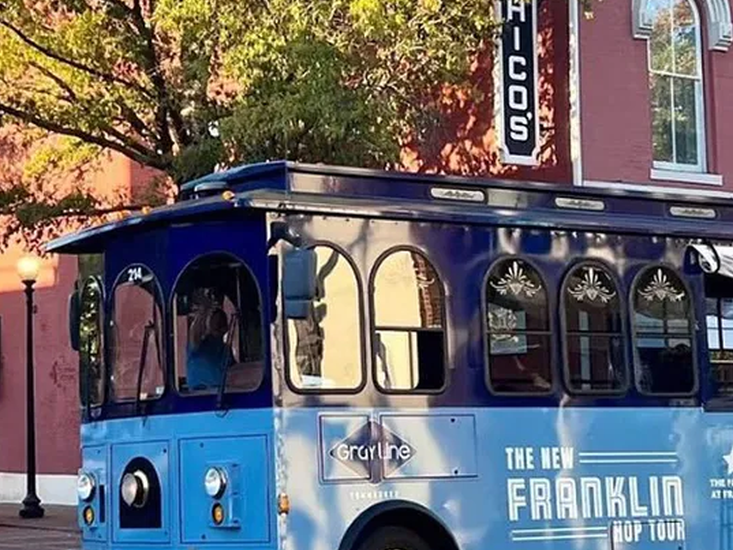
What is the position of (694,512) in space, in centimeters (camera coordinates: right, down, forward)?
(251, 182, 1325)

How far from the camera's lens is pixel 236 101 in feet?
68.2

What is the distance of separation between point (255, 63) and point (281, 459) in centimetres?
944

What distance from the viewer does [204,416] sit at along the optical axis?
1173 centimetres

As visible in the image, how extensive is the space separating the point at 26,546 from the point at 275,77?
860 centimetres

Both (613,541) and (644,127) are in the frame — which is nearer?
(613,541)

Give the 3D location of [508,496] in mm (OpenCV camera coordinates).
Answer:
(1004, 1564, 12270)

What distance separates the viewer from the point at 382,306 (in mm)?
11847

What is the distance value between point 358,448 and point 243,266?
143cm

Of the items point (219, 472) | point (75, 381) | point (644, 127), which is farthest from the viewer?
point (75, 381)

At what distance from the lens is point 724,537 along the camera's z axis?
1340cm

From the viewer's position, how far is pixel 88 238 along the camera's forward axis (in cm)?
1299

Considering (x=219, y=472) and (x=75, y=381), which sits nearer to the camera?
(x=219, y=472)

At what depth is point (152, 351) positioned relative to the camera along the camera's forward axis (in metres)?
12.3

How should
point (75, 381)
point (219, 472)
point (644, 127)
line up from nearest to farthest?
point (219, 472), point (644, 127), point (75, 381)

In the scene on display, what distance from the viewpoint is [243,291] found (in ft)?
38.2

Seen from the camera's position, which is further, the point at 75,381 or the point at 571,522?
the point at 75,381

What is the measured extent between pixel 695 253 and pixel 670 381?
104 cm

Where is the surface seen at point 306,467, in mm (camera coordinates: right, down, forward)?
(-390, 1251, 11312)

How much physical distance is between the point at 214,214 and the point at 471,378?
2142mm

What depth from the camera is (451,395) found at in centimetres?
1208

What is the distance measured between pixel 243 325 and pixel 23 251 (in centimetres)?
2319

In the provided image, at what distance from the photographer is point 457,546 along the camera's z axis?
39.1ft
